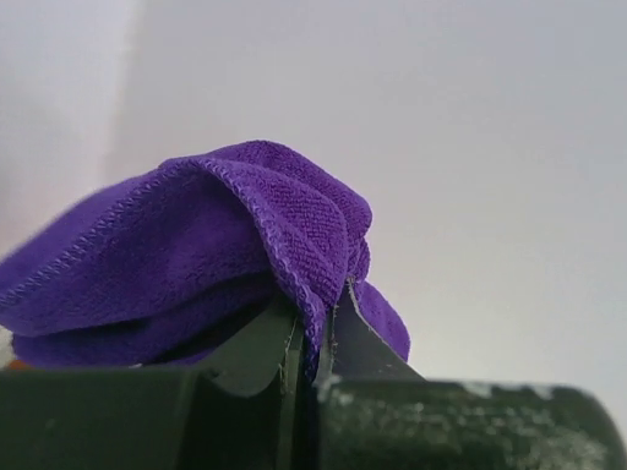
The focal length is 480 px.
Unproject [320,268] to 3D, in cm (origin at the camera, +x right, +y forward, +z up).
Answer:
(0.2, 11.6, -0.8)

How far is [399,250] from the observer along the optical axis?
41.8cm

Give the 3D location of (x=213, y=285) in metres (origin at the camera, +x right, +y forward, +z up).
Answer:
(-0.029, 0.145, -0.015)

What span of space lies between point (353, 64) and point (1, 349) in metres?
0.432

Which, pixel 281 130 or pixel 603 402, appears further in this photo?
pixel 603 402

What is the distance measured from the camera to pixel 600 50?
27.2cm

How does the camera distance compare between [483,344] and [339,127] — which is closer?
[339,127]

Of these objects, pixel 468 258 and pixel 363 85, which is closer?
pixel 363 85

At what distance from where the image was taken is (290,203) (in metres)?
0.130

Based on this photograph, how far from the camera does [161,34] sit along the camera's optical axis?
37.3 cm

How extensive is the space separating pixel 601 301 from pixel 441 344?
0.155 metres

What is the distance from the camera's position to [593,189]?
0.320 meters

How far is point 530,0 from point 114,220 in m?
0.261

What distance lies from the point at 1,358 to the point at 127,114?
275 millimetres

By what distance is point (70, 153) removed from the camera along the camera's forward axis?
17.75 inches

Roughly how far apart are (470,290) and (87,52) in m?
0.365

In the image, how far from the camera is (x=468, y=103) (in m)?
0.317

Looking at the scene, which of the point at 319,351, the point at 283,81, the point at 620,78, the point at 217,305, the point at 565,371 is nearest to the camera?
the point at 319,351

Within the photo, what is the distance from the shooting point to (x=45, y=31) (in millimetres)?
317

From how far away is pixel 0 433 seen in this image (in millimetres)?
32

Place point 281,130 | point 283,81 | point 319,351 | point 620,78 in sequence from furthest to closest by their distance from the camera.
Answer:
point 281,130
point 283,81
point 620,78
point 319,351

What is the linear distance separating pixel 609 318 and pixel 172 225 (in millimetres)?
378

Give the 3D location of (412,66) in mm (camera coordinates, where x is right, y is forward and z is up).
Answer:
(66, 316, 112)
